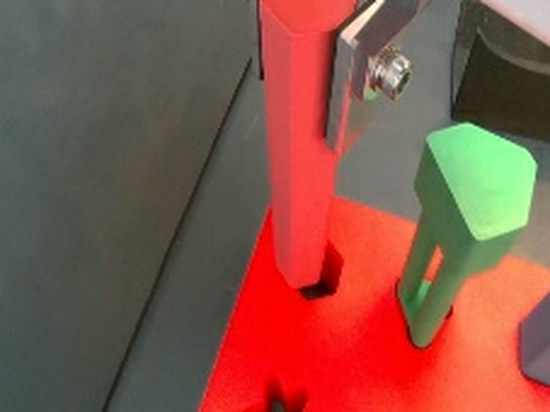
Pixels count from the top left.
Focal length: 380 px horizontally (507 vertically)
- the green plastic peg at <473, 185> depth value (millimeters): 145
